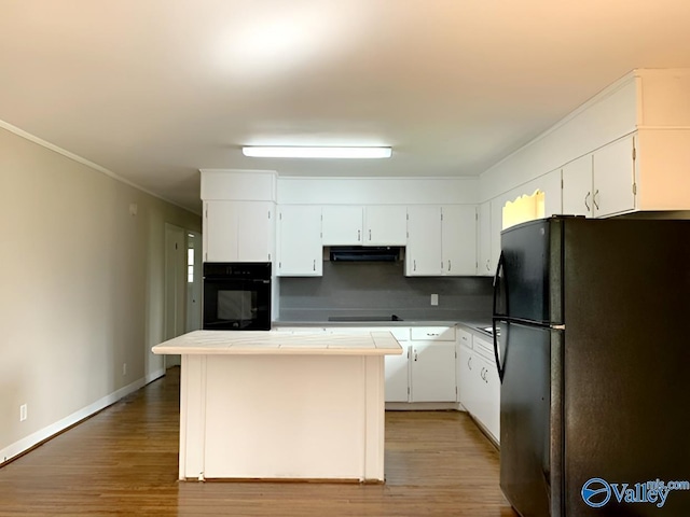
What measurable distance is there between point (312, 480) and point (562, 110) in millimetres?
2812

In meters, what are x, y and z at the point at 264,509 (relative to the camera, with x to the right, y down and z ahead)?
(-0.45, 1.41, 2.60)

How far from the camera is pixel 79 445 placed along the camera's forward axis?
357 cm

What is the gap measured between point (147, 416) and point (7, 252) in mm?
1950

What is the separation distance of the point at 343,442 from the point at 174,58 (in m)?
2.39

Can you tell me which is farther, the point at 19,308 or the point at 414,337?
the point at 414,337

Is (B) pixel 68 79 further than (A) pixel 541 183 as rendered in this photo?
No

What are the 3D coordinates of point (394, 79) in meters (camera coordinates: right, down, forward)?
(0.26, -0.94, 2.43)

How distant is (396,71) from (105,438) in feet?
11.6

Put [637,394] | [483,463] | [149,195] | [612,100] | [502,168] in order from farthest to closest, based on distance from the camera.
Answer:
[149,195] > [502,168] > [483,463] > [612,100] > [637,394]

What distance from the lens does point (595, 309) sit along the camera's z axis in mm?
2131

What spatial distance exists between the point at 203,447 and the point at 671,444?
101 inches

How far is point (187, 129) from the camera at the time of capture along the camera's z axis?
3260mm

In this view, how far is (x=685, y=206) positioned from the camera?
2385 millimetres

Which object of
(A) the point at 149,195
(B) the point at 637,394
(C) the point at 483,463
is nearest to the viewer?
(B) the point at 637,394

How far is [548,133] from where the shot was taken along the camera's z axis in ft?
10.8

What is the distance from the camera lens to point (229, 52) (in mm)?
2133

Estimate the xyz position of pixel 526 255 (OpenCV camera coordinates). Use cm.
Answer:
(93, -1, 238)

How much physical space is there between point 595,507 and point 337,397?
58.4 inches

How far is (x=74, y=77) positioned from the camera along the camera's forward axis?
242 cm

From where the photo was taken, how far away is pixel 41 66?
90.3 inches

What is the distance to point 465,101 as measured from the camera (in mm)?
2742
